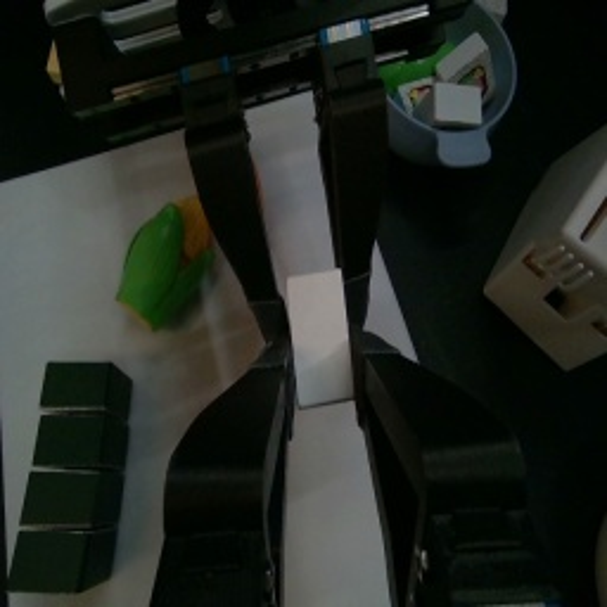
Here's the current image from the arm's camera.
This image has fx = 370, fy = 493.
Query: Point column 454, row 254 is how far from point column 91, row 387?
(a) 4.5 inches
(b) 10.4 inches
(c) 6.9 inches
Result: (b)
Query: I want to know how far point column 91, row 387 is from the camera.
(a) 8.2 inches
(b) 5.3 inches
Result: (a)
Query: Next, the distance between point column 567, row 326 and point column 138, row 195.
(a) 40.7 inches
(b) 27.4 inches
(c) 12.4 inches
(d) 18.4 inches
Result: (c)
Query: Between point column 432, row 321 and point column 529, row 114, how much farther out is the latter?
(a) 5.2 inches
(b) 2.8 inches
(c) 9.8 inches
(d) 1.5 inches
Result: (b)
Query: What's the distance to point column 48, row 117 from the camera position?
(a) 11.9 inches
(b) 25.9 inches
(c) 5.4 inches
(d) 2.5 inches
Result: (a)
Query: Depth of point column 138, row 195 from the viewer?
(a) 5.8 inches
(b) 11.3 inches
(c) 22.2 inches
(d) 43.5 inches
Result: (b)
